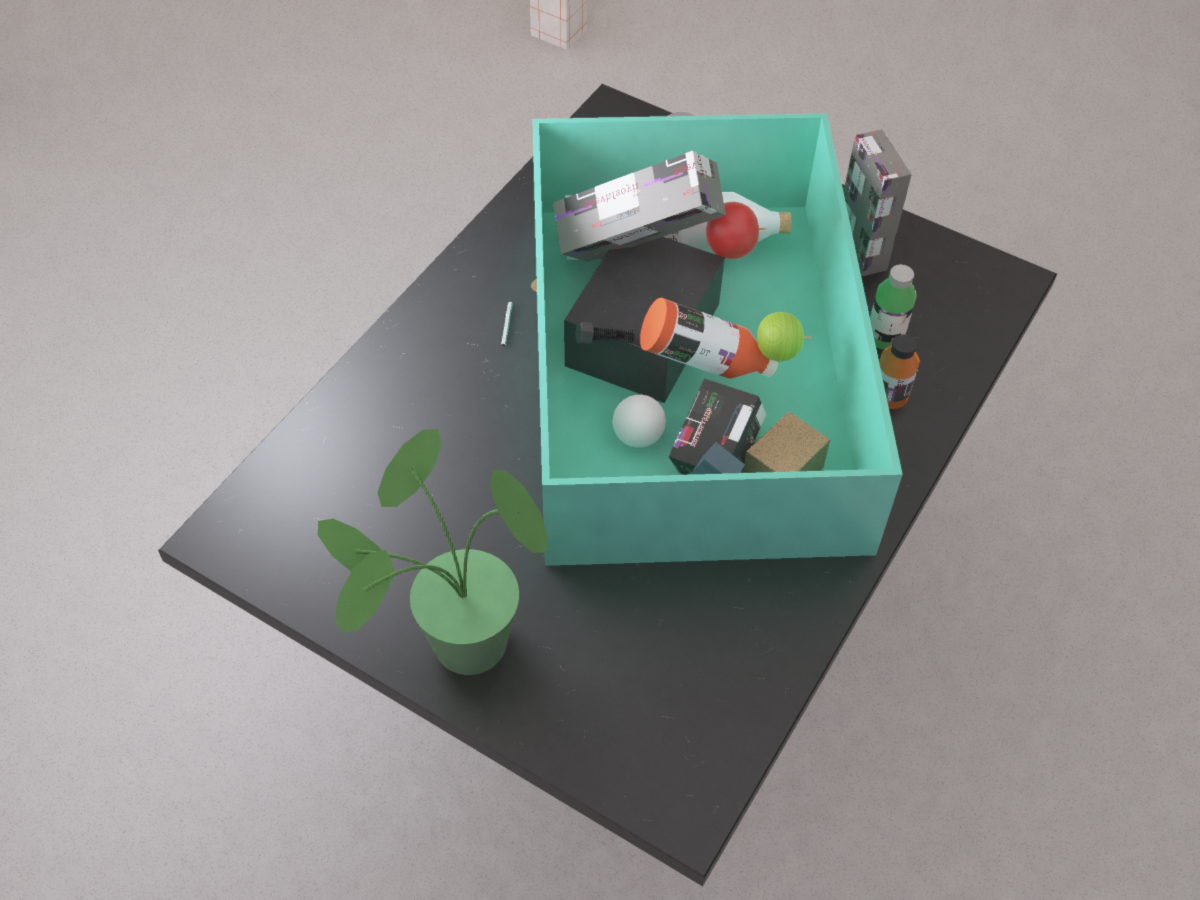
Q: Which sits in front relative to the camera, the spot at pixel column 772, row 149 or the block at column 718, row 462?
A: The block at column 718, row 462
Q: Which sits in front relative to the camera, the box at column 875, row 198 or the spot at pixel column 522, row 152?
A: The box at column 875, row 198
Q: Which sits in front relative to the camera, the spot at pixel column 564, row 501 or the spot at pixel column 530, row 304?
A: The spot at pixel column 564, row 501
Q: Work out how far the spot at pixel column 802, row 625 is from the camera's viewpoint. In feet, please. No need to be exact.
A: Approx. 5 feet
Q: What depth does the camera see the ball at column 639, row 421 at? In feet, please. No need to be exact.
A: Approx. 6 feet
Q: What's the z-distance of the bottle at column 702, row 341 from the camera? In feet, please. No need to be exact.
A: Approx. 6 feet
